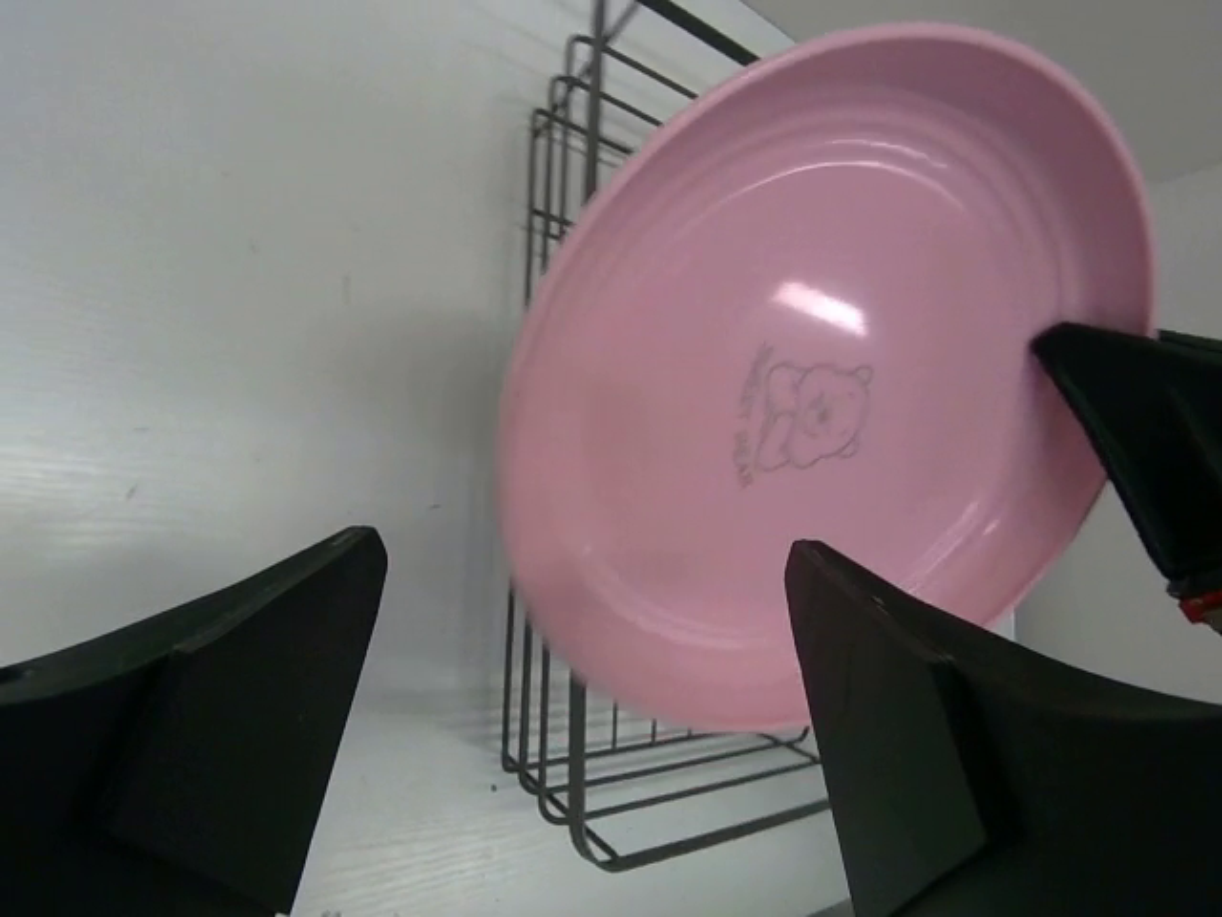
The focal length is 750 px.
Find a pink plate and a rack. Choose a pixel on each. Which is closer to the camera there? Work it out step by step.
Pink plate: at (770, 354), depth ≈ 19.7 cm
Rack: at (600, 765), depth ≈ 43.8 cm
Comparison: 19.7 < 43.8
Closer: pink plate
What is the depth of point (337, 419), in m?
0.361
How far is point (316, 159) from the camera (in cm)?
36.4
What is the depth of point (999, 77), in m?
0.162
